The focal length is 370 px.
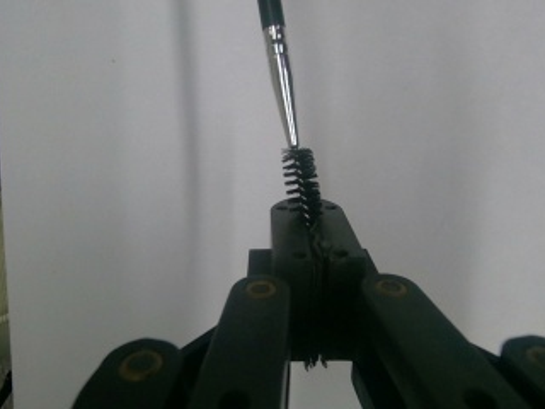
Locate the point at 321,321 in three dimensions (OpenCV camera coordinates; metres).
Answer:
(0.011, 0.025, 0.080)

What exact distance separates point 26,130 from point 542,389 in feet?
0.586

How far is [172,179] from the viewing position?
0.513 ft

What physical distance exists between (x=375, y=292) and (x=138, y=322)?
0.413ft

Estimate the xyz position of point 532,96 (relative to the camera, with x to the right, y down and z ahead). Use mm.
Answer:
(114, -48, 162)

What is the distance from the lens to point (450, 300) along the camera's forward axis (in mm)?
171

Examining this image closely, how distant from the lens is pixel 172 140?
0.506 ft

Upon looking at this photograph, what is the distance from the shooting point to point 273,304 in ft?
0.220

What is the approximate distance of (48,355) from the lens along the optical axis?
162 millimetres

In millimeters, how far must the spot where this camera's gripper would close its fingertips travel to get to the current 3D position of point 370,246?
65

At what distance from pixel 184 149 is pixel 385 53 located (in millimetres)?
94

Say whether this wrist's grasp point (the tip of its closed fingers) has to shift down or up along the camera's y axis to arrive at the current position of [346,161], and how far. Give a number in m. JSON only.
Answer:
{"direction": "up", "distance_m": 0.025}

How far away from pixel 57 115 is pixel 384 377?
0.153 meters

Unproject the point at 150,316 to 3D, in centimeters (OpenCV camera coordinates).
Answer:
(-5.4, 4.9, 16.3)

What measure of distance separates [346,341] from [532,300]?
0.467 ft

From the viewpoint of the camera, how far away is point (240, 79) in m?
0.153

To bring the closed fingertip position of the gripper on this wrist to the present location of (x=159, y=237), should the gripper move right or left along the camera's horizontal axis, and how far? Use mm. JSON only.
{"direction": "left", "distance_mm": 57}

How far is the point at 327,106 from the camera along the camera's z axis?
15.7cm

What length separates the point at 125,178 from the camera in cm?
15.5

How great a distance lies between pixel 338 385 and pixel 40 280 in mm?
141

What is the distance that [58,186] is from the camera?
15.4 centimetres

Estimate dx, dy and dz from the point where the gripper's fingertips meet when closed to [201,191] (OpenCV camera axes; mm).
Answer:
(-39, -12, 45)
